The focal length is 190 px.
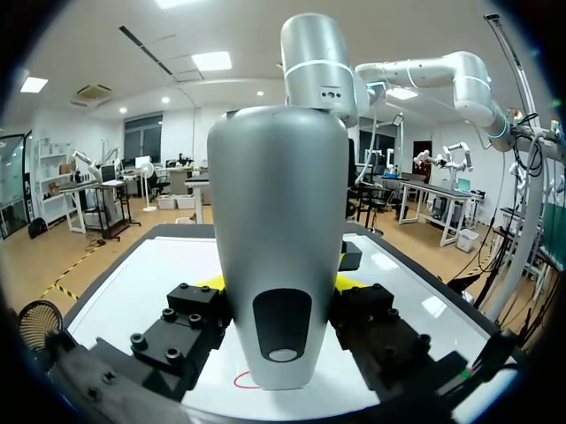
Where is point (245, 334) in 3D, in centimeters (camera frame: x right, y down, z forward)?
(-2.0, 6.8, 8.1)

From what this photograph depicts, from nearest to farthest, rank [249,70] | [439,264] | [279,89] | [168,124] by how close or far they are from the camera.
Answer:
[439,264]
[249,70]
[279,89]
[168,124]

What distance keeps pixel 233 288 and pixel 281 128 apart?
6.9cm

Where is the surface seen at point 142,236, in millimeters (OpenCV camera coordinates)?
(-380, 82, 400)

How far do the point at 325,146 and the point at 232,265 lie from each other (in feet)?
0.194

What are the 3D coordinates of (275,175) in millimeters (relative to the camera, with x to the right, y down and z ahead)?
(-2, -10, 60)

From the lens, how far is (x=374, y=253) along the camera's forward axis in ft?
1.266

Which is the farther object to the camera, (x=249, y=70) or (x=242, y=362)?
(x=249, y=70)

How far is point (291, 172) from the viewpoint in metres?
0.060

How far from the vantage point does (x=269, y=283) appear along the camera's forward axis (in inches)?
2.73

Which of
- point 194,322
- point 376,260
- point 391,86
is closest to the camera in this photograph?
point 194,322

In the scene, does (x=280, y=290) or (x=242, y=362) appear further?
(x=242, y=362)

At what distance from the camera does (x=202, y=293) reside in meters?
0.076

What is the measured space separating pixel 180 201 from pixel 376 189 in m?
3.358

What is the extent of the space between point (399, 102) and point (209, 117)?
492.8 centimetres

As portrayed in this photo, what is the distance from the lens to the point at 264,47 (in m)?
1.960

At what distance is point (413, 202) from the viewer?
14.838ft

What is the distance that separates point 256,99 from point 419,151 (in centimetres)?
542.0

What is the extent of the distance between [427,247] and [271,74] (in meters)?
3.905

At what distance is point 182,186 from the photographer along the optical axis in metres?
3.523

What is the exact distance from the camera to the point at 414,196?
487.8 centimetres

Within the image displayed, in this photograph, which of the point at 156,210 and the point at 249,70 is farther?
the point at 156,210

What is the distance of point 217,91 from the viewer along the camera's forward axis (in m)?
3.456
